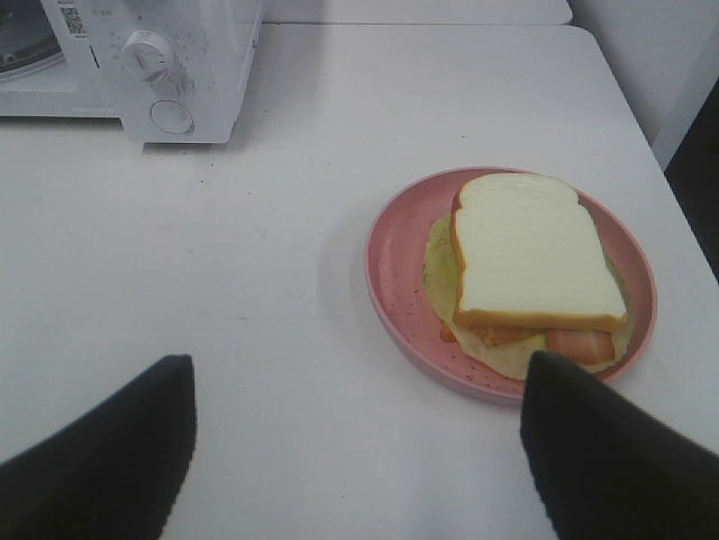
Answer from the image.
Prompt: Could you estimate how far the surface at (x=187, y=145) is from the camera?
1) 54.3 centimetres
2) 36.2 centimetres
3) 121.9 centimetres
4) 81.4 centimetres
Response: 1

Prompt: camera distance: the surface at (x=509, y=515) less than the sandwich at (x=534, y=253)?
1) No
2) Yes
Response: 2

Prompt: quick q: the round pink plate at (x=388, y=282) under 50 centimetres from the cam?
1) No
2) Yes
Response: 2

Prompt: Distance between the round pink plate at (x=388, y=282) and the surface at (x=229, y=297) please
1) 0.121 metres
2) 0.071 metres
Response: 1

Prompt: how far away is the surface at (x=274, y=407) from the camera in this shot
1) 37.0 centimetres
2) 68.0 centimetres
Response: 1

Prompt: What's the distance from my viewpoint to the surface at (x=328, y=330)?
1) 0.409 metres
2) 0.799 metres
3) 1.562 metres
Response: 1

